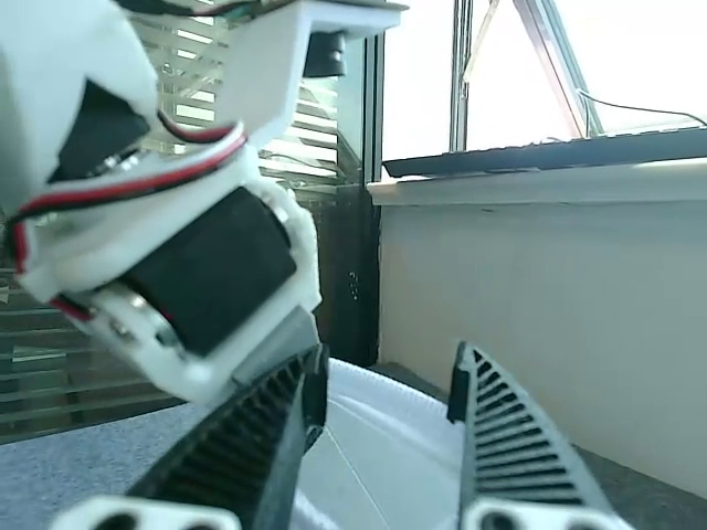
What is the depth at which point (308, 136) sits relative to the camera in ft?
2.253

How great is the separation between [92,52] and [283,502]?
0.086m

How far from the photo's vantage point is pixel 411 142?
29.66 inches

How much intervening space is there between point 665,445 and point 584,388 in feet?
0.259

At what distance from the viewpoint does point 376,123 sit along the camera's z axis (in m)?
0.702

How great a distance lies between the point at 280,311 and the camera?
109 millimetres

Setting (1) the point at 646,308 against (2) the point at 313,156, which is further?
(2) the point at 313,156

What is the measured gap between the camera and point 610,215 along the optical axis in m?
0.432

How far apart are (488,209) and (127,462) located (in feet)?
1.411

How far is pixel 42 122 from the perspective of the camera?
0.084m

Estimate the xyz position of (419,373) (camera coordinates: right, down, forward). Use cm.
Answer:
(7.1, 14.6, 67.2)

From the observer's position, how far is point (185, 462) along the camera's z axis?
3.33 inches

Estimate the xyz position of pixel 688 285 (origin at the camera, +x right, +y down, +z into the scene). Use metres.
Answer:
(0.249, 0.015, 0.387)

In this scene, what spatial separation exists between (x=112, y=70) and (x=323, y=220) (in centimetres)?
62.0

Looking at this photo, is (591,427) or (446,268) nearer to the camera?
(591,427)

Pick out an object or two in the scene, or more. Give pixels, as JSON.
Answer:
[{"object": "pouch", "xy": [376, 443]}]

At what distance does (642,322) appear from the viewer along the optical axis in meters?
0.420
